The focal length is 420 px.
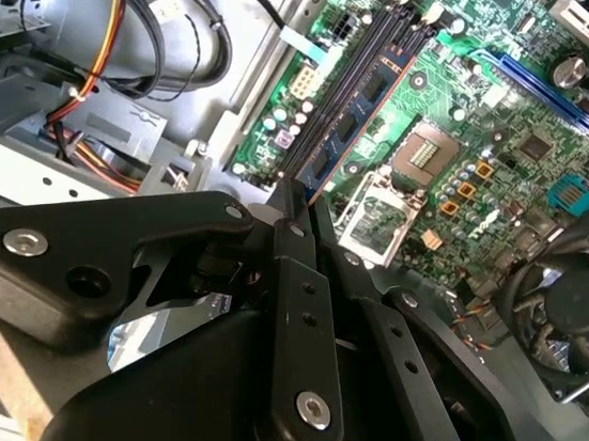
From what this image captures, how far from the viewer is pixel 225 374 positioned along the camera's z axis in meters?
0.07

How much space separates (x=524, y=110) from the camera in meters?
0.30

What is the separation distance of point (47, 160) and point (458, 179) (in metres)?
0.27

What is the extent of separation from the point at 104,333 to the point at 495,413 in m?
0.08

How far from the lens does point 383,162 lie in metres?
0.32

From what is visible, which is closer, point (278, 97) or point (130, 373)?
point (130, 373)

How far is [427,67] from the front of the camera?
0.28 metres

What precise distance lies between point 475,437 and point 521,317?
0.24m

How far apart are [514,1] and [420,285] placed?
0.23m

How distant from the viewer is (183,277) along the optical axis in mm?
104

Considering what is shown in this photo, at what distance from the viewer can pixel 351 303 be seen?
0.335 ft

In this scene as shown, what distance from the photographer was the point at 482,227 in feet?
1.15

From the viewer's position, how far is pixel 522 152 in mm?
315

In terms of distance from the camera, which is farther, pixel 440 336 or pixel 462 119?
pixel 462 119

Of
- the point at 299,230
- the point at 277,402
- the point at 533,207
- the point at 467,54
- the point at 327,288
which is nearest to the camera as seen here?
the point at 277,402

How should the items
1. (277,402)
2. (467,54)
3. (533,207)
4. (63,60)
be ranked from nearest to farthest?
(277,402) < (63,60) < (467,54) < (533,207)

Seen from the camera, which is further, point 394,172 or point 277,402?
point 394,172

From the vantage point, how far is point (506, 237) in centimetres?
35.6

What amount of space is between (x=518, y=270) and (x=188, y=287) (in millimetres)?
284

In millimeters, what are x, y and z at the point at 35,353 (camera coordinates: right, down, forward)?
(-39, 20, 62)

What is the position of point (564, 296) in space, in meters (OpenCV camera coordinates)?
(0.173, 0.049, 0.273)

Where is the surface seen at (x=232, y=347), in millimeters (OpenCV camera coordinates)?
(-11, 23, 76)

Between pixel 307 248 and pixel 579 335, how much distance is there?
0.743ft
